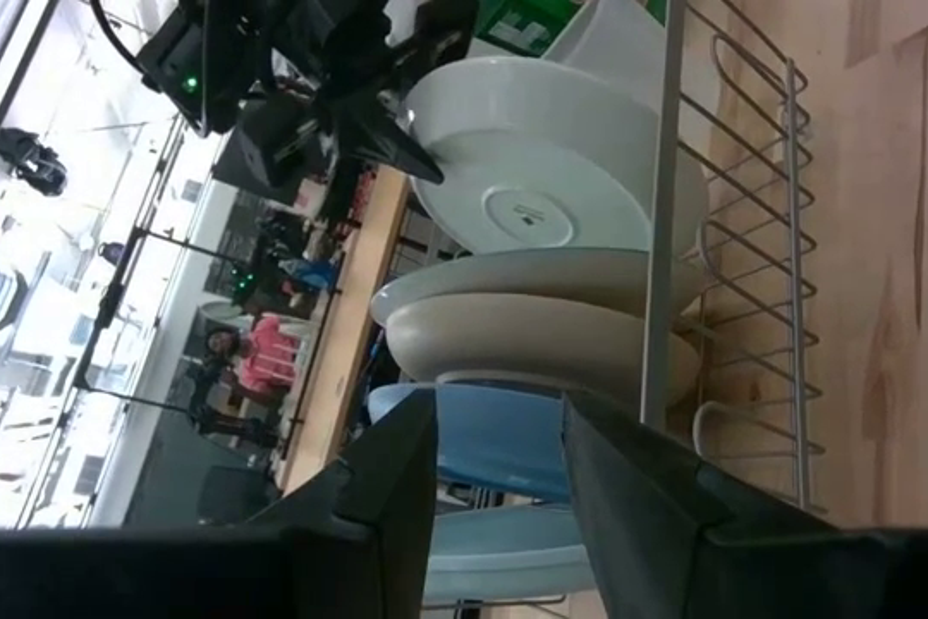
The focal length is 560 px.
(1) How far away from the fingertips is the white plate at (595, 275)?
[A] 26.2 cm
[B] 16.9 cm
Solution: B
